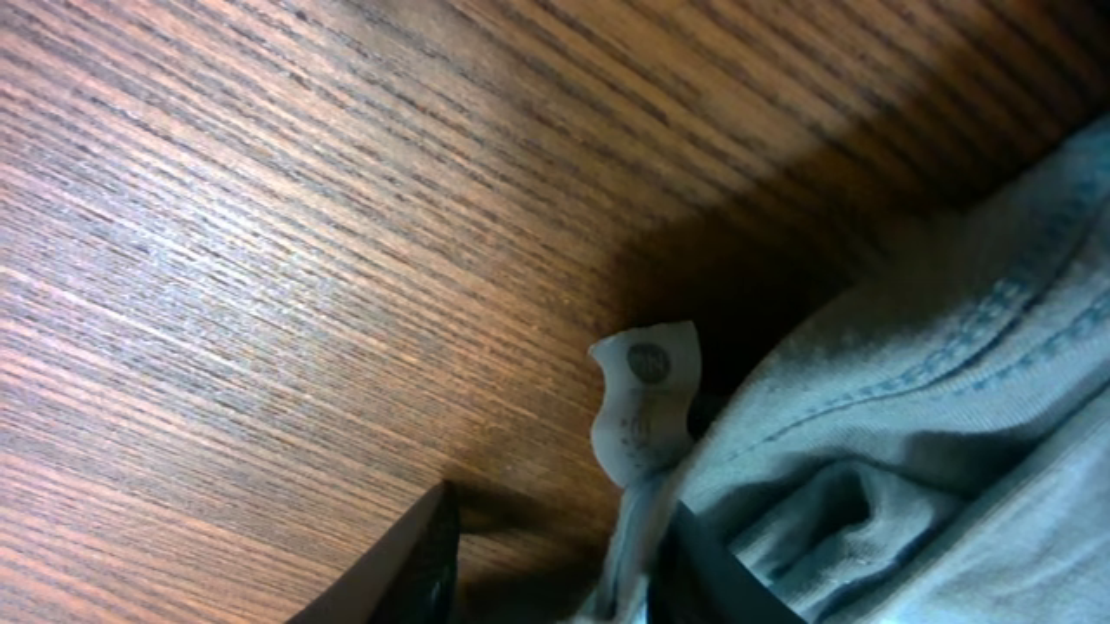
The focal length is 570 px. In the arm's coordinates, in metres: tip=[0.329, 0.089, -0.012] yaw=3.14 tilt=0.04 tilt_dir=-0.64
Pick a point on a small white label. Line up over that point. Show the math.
Small white label: pixel (640, 390)
Going straight down, the gripper lands at: (550, 503)
Error right in the image ≈ 0.013 m
Error up in the image ≈ 0.025 m
Image right, in the arm's axes = (cos(yaw), sin(yaw)) = (cos(3.14), sin(3.14)) = (-1.000, 0.002)
Image up, in the arm's axes = (-sin(yaw), cos(yaw)) = (-0.002, -1.000)
Move = error right × image right + error up × image up = 0.013 × (-1.000, 0.002) + 0.025 × (-0.002, -1.000) = (-0.013, -0.025) m
Goal = tip + move = (0.329, 0.089) + (-0.013, -0.025) = (0.316, 0.064) m
Length of the move = √((-0.013)² + (-0.025)²) = 0.028 m
Lined up before the move (within 0.02 m)? 0.028 ≥ 0.02, so no
